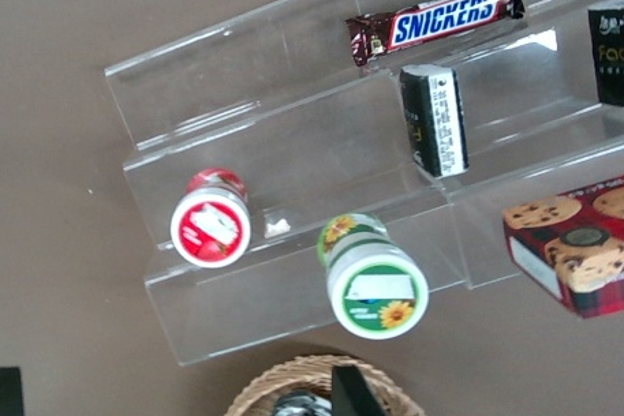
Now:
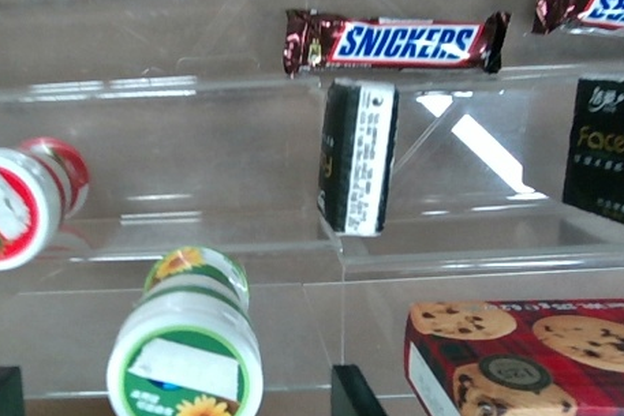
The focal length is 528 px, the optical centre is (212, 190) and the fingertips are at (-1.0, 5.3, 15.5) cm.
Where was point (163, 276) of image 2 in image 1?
[334, 240]
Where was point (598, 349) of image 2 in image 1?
out of view
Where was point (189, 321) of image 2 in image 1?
[373, 260]
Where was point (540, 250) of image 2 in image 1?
[593, 146]
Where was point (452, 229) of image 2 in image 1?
[520, 148]
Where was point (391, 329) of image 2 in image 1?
[492, 232]
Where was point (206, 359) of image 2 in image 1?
[389, 279]
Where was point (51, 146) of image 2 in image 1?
[217, 174]
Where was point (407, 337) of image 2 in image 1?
[506, 234]
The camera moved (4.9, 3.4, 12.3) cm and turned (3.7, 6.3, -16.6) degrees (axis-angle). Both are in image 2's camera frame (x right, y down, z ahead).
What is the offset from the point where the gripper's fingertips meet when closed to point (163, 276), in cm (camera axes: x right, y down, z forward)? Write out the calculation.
Match in image 1: (334, 240)
Lens distortion: small
Without the rotation = (334, 240) rotated by (-3.7, -6.3, 16.6) degrees = (252, 297)
Parallax in x = 252 - 163 = 89 px
Pixels from centre = 252 - 212 = 40 px
Depth = (focal length * move right - pixels from centre * move ahead) / parallax = (528 * 4.9 - 40 * 12.3) / 89 = (2587.2 - 492) / 89 = 2095.2 / 89 = 23.5 cm
Right of the camera = (x - centre x) * depth / focal length = (163 - 212) * 23.5 / 528 = -2.2 cm
Down from the camera = (y - centre y) * depth / focal length = (276 - 190) * 23.5 / 528 = 3.8 cm
From the fingertips = (right, down, depth) - fingertips = (-2.2, 3.8, 23.5) - (-1.0, 5.3, 15.5) = (-1.2, -1.5, 8.0) cm
Between the fingers? no
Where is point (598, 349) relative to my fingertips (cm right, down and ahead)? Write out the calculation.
Match in image 1: out of view, so can't triangulate
Estimated depth: about 21.0 cm
Right of the camera: about 15.6 cm
Down from the camera: about 6.4 cm
From the fingertips = (right, down, depth) - fingertips = (15.6, 6.4, 21.0) - (-1.0, 5.3, 15.5) = (16.6, 1.1, 5.5) cm
Between the fingers? no
